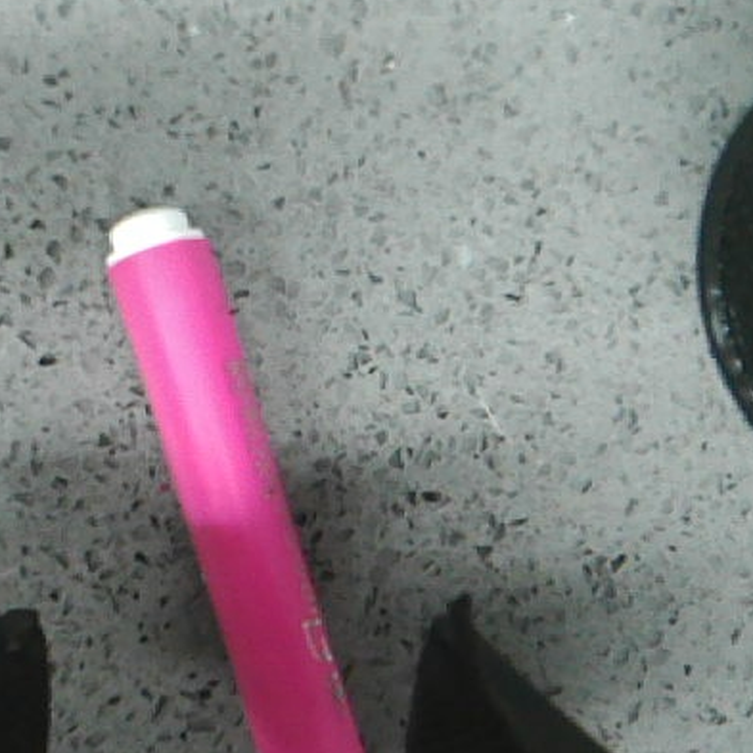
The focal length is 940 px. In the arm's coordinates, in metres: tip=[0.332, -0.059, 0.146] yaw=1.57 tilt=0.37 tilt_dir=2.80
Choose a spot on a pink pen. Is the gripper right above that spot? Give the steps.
Pink pen: pixel (251, 566)
Where the gripper would land: (215, 636)
Error right in the picture ≈ 0.005 m
Error up in the picture ≈ 0.011 m
Picture right, in the arm's axes = (cos(yaw), sin(yaw)) = (cos(1.57), sin(1.57)) = (0.001, 1.000)
Picture up, in the arm's axes = (-sin(yaw), cos(yaw)) = (-1.000, 0.001)
Move = error right × picture right + error up × picture up = 0.005 × (0.001, 1.000) + 0.011 × (-1.000, 0.001) = (-0.011, 0.005) m
Goal = tip + move = (0.332, -0.059) + (-0.011, 0.005) = (0.321, -0.054) m
Distance to move = √((-0.011)² + 0.005²) = 0.012 m
Lined up (within 0.02 m)? 0.012 < 0.02, so yes
